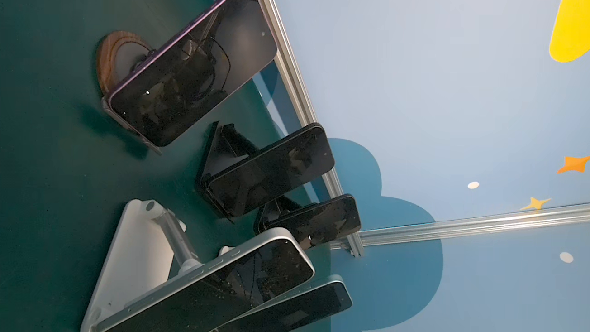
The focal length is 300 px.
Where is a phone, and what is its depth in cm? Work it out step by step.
Position in the image: (178, 84)
Edges: (125, 128), (263, 15)
Size in the image = sqrt((263 - 125)^2 + (128 - 15)^2) = 178 px
Actual size: about 14.3 cm
Distance = focal length * actual size / size in the image = 300 * 14.3 / 178 = 24.1 cm
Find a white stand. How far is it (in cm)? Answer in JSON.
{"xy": [135, 270], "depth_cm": 24.5}
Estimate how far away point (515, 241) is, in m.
0.79
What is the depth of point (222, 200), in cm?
36.0
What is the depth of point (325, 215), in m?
0.47
